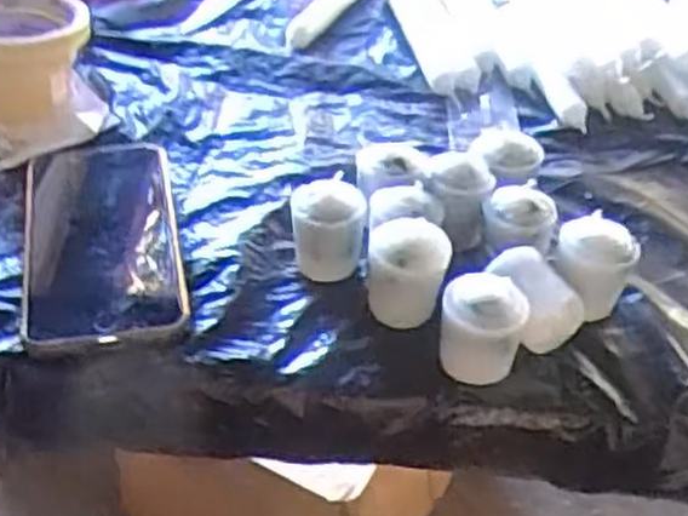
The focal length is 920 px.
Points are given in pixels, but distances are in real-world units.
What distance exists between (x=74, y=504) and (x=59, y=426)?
29.47 inches

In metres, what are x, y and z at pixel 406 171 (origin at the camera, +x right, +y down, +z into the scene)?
(0.033, -0.046, 0.492)

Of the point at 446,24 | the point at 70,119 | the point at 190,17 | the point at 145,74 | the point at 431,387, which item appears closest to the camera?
the point at 431,387

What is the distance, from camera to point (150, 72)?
0.615 m

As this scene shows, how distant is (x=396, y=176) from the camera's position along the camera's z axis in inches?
19.36

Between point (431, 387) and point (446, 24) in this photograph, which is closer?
point (431, 387)

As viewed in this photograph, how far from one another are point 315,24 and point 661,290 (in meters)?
0.315

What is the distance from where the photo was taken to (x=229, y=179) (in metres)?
0.534

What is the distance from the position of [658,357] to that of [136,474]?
700 millimetres

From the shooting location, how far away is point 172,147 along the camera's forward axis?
55.3 centimetres

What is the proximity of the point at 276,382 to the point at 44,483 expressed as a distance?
833mm

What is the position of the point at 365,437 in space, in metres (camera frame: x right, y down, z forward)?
(0.010, 0.086, 0.442)

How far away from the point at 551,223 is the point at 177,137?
0.232 m

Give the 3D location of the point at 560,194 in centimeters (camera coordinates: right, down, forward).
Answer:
(13.0, -3.8, 55.5)

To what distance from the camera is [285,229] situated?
498mm

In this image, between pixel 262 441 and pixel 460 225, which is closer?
pixel 262 441

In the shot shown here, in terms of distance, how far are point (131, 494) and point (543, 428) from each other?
2.351ft

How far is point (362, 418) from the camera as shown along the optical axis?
437 mm

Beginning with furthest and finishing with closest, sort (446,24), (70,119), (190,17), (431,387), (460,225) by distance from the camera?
(446,24) → (190,17) → (70,119) → (460,225) → (431,387)

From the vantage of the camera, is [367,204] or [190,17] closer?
[367,204]

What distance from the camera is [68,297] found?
1.498 feet

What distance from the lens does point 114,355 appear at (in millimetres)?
430

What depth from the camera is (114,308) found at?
45.0 centimetres
